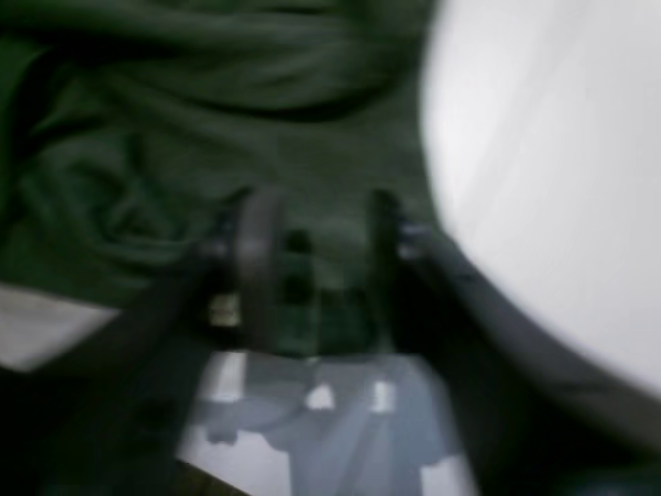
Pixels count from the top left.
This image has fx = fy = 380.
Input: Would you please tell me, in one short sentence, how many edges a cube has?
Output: A cube has 12 edges.
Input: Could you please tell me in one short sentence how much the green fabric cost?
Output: I'm sorry, but the photo can't show what the green fabric cost.
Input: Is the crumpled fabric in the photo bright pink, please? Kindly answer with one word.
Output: No
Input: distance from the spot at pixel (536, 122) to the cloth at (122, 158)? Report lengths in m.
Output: 0.176
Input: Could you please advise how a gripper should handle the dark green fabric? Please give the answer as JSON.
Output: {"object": "dark green fabric", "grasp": "pinch a raised fold", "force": "gentle", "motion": "lift slowly so it doesn't snag"}
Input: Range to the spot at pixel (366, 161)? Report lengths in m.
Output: 0.158
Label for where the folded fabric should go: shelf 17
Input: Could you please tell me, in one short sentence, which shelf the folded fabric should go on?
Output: The folded fabric should go on shelf 17.
